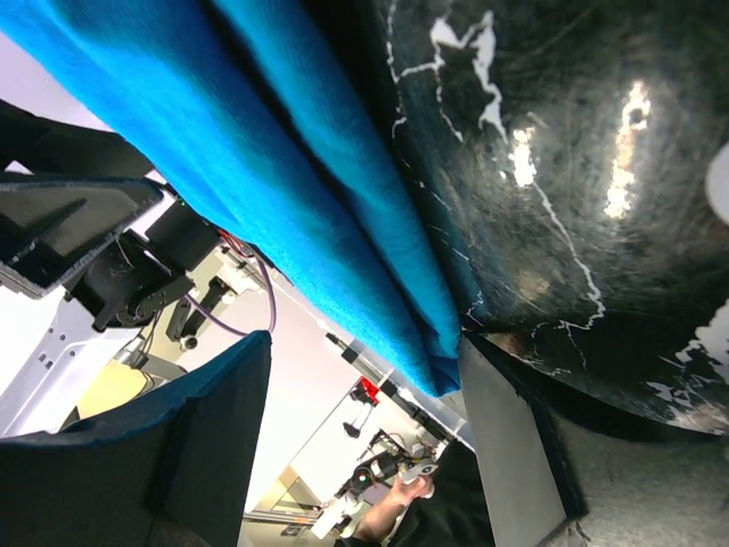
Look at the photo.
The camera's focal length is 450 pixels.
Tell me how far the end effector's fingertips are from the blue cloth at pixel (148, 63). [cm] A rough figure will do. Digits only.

10

